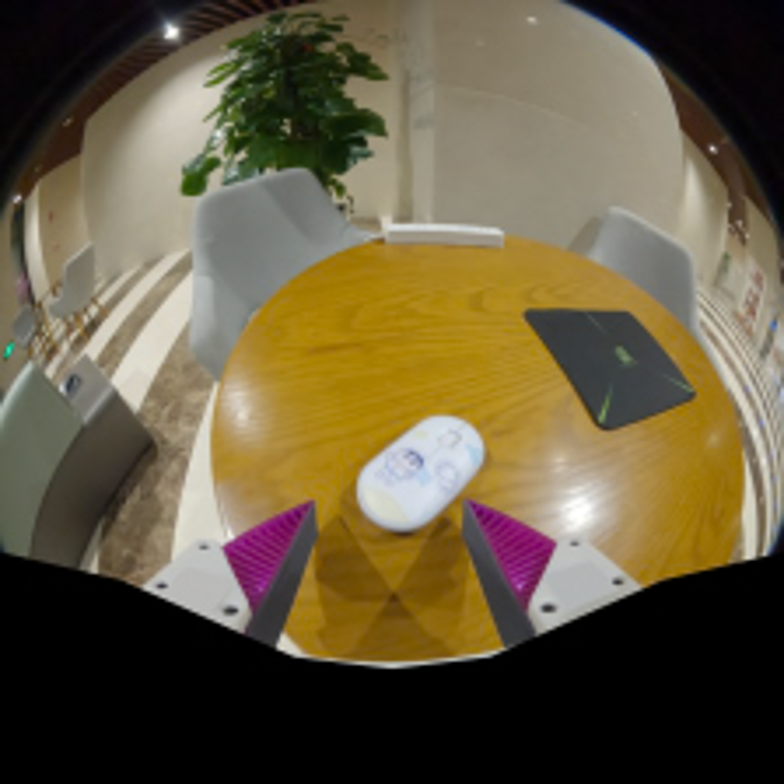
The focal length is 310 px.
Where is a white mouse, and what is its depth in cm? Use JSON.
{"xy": [425, 470], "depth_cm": 19.9}
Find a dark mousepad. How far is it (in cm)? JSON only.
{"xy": [614, 362], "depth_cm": 30.7}
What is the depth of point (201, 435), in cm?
115.4
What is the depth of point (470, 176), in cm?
80.6
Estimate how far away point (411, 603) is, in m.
0.159
